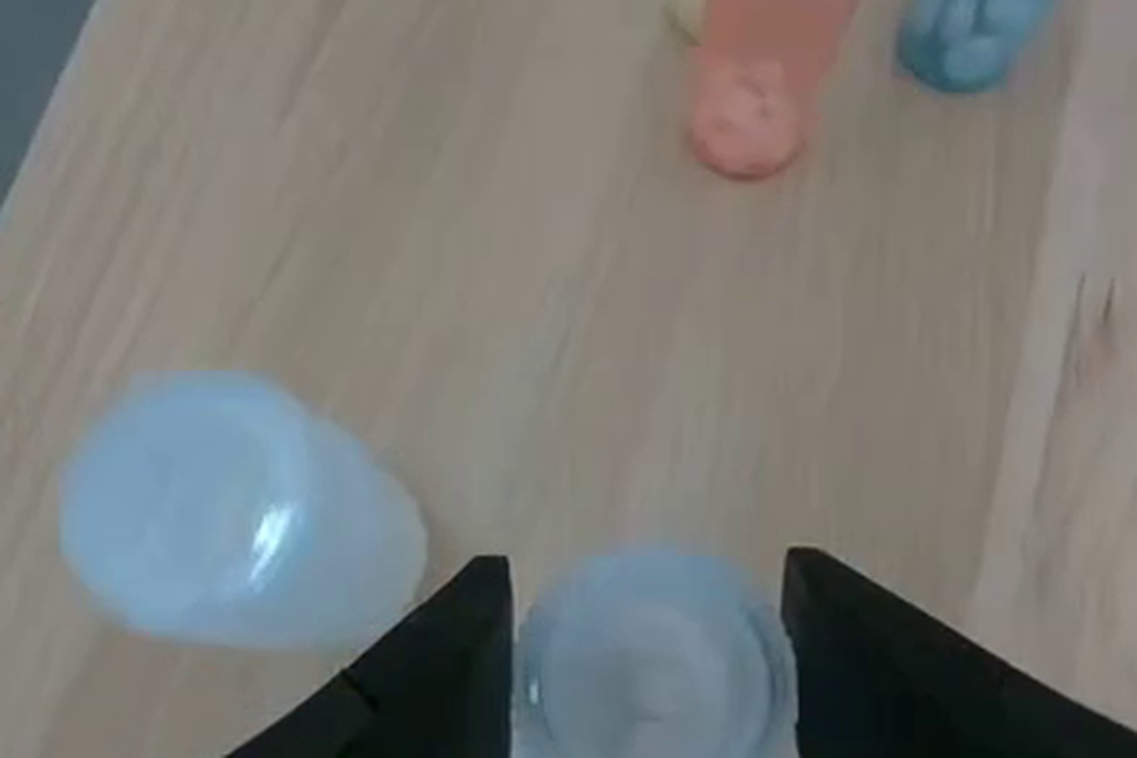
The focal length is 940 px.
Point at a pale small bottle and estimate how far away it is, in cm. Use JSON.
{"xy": [244, 539], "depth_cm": 10.7}
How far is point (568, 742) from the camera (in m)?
0.098
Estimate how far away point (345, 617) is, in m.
0.136
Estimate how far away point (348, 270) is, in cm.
17.9
